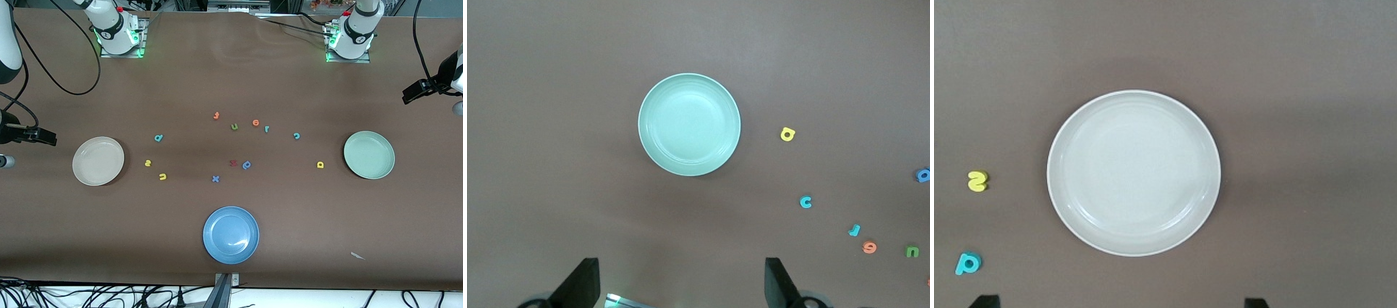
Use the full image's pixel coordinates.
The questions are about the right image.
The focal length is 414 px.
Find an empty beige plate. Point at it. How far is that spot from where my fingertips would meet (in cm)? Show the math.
Where the fingertips would meet: pixel (1125, 307), depth ≈ 16.4 cm
Empty beige plate: pixel (1134, 172), depth ≈ 49.1 cm
Ahead = object depth − fingertip depth = 49.1 − 16.4 = 32.7 cm
Right of the fingertips ≈ -1.1 cm
Down from the fingertips ≈ -4.2 cm
Total distance = √(ahead² + right² + down²) = √(32.7² + (-1.1)² + (-4.2)²) = 33.0 cm
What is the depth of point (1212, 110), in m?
0.480
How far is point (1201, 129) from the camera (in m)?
0.463
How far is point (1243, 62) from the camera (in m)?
0.468
